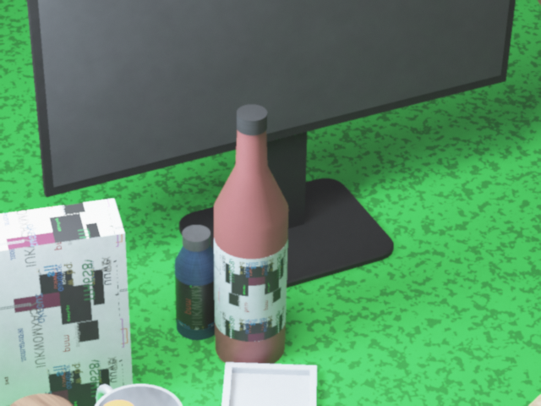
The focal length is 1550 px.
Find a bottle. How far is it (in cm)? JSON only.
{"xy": [195, 284], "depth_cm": 164.2}
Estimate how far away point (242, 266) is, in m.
1.569
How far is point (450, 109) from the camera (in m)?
2.073
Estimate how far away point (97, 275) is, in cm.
150.2
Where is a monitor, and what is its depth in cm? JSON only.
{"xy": [232, 56], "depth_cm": 164.9}
